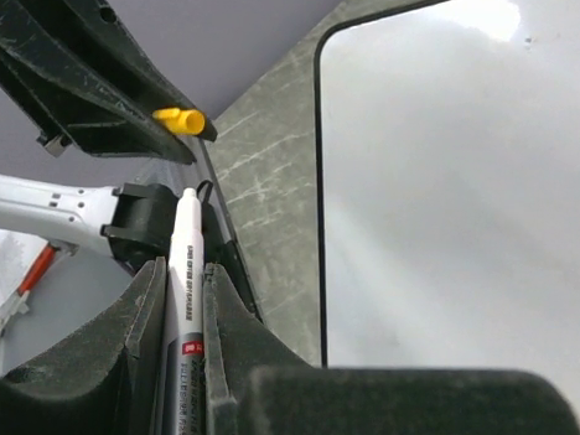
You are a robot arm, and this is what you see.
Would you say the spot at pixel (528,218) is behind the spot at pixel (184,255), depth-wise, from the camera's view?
yes

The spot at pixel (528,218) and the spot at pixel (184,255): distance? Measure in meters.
0.253 m

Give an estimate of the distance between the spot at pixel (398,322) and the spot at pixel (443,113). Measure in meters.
0.147 m

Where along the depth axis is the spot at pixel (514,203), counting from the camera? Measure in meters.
0.338 m

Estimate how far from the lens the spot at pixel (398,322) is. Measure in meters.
0.395 m

